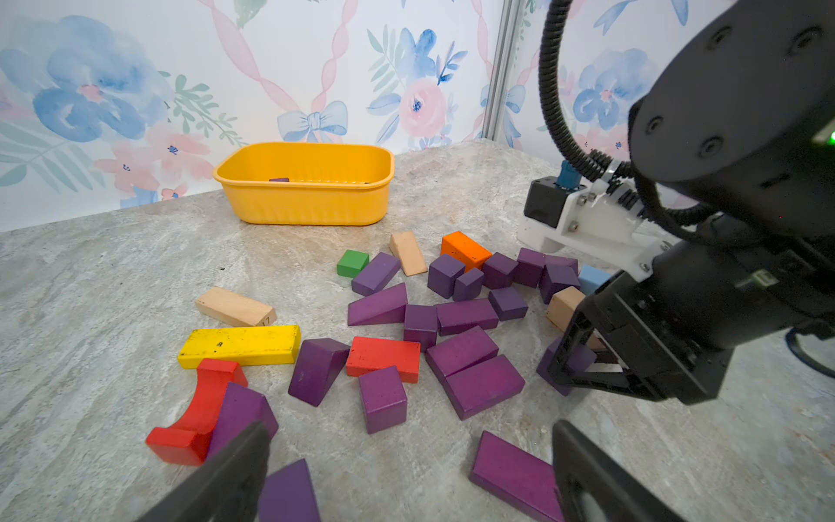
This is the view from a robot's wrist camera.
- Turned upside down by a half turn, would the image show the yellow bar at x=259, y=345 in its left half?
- no
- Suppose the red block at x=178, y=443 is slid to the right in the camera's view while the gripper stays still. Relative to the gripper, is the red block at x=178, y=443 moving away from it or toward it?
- toward it
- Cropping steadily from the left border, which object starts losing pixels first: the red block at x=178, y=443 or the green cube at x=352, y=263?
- the red block
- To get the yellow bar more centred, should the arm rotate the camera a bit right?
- no
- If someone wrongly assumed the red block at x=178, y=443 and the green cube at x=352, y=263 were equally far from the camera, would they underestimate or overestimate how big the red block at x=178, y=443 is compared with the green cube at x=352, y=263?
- overestimate
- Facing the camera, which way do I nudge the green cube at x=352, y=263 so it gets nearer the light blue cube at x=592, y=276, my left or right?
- left
